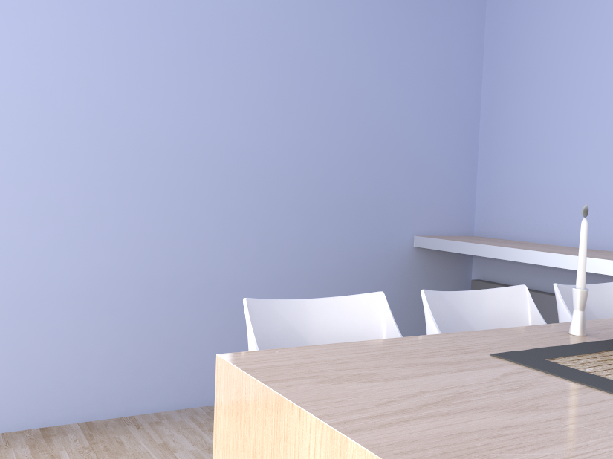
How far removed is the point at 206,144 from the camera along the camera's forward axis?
314cm

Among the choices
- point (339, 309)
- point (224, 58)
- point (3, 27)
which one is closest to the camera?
point (339, 309)

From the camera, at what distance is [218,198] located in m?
3.19

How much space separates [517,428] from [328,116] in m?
2.61

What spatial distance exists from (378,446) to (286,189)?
2.50 m

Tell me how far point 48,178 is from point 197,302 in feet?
2.91

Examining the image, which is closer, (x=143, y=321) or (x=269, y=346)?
(x=269, y=346)

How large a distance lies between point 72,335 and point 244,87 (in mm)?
1402

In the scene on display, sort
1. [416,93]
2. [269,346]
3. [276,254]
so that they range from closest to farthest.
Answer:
1. [269,346]
2. [276,254]
3. [416,93]

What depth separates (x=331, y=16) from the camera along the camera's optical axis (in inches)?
135

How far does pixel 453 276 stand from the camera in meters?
3.96

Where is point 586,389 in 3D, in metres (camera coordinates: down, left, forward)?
(0.30, -0.53, 1.24)

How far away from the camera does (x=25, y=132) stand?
2749 mm

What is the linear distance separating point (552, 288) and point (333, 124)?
1.45 metres

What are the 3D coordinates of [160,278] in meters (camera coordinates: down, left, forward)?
(0.23, 0.68, 3.08)

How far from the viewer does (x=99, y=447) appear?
105 inches

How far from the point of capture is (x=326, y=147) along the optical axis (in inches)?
136

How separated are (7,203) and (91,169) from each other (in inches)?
14.6

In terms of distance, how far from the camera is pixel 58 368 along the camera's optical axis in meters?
2.88

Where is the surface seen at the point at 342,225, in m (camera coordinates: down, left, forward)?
(-0.02, -0.20, 3.55)

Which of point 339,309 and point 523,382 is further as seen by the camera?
point 339,309

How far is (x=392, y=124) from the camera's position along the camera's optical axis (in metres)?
3.66
